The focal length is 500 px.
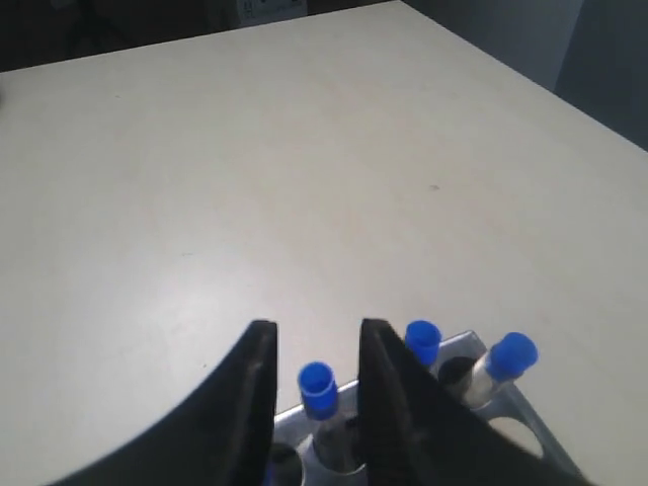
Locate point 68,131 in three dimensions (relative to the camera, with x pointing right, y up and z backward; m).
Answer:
(-0.252, 0.090, -0.498)

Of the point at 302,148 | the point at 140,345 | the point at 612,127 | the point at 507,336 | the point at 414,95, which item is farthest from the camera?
the point at 612,127

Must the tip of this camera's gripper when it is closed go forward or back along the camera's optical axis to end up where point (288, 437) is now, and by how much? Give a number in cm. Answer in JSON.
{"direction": "forward", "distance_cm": 5.6}

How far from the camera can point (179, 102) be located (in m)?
0.537

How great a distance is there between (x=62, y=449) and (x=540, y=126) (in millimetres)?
462

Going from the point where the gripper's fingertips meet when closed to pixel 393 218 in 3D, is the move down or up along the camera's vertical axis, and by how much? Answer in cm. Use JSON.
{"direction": "up", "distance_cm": 3.5}

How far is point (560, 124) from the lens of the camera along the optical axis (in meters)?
0.488

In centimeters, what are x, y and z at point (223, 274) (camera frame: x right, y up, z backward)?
(-7.0, -3.7, -35.0)

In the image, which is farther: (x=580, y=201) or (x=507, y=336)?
(x=580, y=201)

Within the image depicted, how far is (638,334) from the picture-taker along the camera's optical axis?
306 mm

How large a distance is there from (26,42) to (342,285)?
153.3 cm

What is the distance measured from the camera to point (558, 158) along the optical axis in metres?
0.444

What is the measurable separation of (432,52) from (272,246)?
38.1 cm

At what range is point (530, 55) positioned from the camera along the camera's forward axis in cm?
99.2

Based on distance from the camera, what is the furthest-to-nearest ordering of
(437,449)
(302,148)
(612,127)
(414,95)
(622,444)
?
(612,127)
(414,95)
(302,148)
(622,444)
(437,449)

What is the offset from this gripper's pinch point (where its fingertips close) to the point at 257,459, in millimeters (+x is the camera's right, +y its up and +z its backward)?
(-11, -9, 33)

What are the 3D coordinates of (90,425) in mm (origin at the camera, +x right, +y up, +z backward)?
(-125, -110, -272)

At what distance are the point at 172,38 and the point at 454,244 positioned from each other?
62.11 inches

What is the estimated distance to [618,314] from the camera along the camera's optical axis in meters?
0.317

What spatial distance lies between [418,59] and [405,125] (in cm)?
15.6

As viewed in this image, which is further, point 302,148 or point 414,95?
point 414,95

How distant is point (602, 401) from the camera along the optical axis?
0.901 ft

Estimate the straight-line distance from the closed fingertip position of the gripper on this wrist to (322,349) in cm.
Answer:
18.8

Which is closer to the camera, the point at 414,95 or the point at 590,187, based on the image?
the point at 590,187

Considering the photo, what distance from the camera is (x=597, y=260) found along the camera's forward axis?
35.1 centimetres

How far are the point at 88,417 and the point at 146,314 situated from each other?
2.78 inches

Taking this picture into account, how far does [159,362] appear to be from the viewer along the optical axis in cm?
29.9
